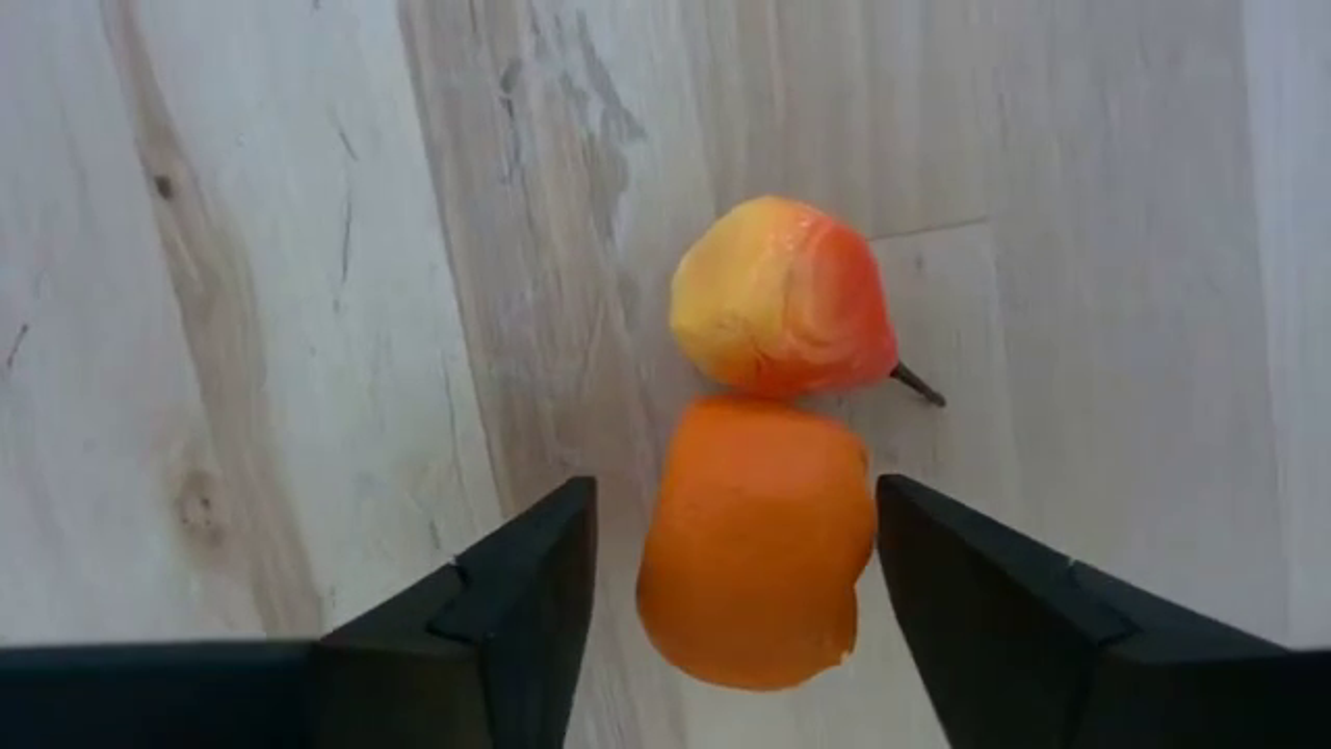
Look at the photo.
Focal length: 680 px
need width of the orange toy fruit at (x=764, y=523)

3.1 cm

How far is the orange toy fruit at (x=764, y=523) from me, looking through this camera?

9.2 cm

